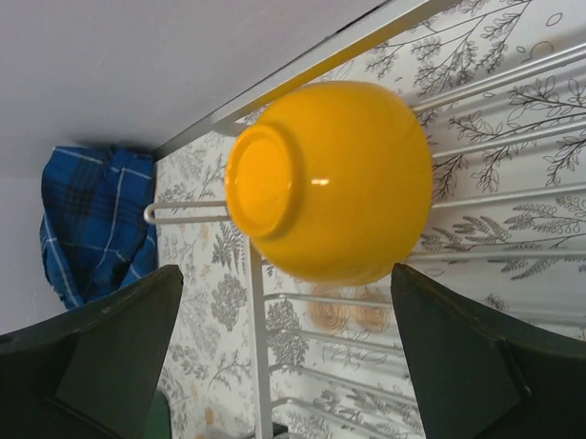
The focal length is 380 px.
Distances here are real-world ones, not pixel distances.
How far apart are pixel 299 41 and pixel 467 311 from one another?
262mm

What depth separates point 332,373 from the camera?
277mm

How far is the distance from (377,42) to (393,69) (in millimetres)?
108

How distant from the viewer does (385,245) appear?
16.5 centimetres

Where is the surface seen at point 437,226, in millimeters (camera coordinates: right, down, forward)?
(83, 4, 216)

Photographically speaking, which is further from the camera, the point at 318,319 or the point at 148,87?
the point at 148,87

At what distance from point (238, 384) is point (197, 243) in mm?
161

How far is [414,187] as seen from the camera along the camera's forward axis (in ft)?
0.530

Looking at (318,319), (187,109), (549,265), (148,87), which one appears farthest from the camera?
(187,109)

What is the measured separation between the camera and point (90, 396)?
81 millimetres

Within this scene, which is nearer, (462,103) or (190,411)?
(462,103)

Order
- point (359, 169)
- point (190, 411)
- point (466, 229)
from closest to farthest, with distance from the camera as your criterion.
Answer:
point (359, 169) < point (466, 229) < point (190, 411)

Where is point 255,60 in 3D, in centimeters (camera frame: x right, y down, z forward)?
(-3.2, -13.6, 32.2)

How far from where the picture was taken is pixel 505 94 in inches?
7.46

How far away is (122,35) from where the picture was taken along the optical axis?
28.4cm

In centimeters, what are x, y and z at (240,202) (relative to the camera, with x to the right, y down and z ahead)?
(-2.6, -0.8, 18.4)

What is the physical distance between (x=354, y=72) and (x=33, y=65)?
0.895 ft

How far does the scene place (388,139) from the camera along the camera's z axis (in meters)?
0.158

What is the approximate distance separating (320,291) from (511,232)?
14.1 cm

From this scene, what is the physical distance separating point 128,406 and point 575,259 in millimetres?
188

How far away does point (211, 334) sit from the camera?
0.411 metres

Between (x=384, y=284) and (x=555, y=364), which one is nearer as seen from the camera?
(x=555, y=364)

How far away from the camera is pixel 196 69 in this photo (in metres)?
0.332
